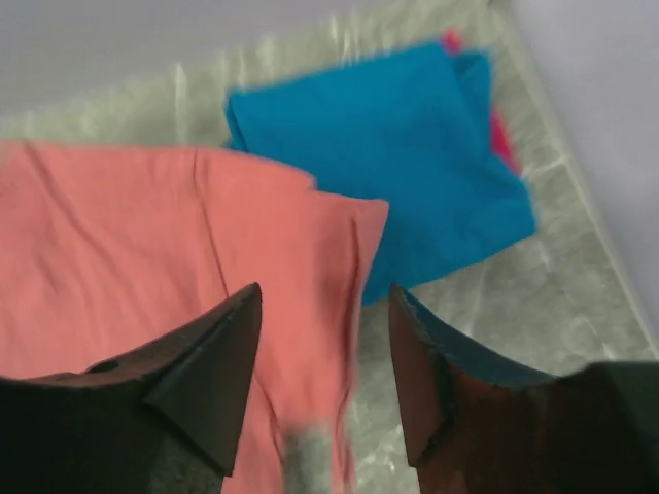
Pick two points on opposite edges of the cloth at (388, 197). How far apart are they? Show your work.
Real size ≈ 19.7 cm
Endpoints: (349, 66), (414, 284)
Size in pixels = √((414 - 349)² + (284 - 66)²) = 227 px
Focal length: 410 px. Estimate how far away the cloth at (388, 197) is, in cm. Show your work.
Distance = focal length × real size / size in pixels = 410 × 19.7 / 227 = 35.6 cm
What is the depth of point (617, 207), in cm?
39.3
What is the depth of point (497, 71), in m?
0.408
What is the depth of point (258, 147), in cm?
33.0
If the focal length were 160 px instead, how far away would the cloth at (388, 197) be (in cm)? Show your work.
Distance = focal length × real size / size in pixels = 160 × 19.7 / 227 = 13.9 cm
